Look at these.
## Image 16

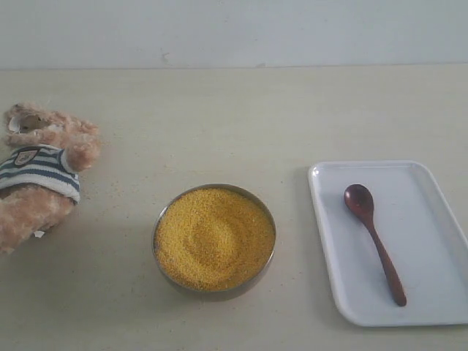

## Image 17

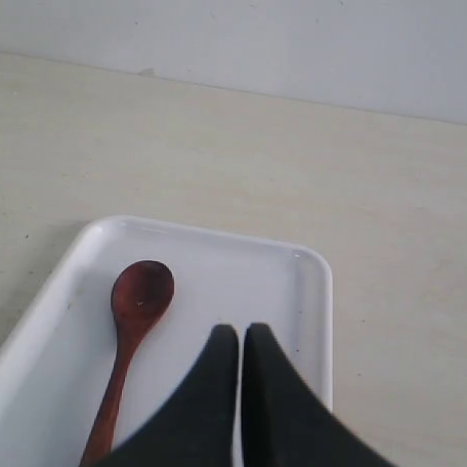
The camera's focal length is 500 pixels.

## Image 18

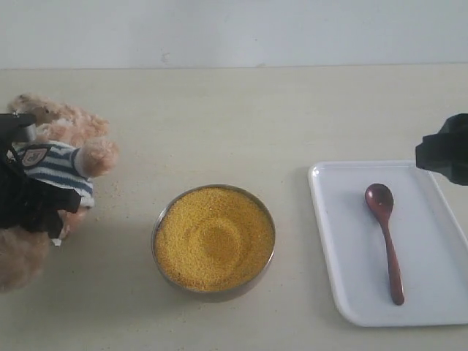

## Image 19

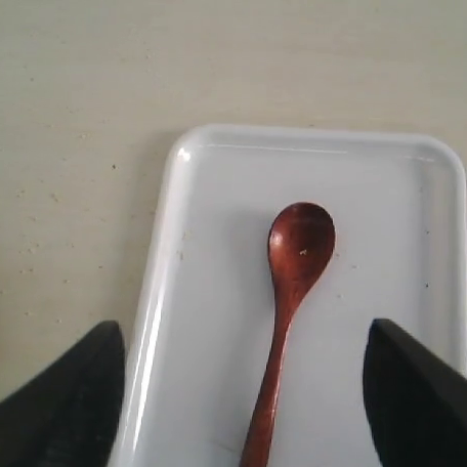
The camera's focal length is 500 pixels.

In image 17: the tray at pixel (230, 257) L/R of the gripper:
left
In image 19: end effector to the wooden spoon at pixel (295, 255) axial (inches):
7.3
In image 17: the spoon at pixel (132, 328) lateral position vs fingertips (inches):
left: 2.8
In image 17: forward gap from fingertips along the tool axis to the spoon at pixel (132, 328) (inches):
7.2
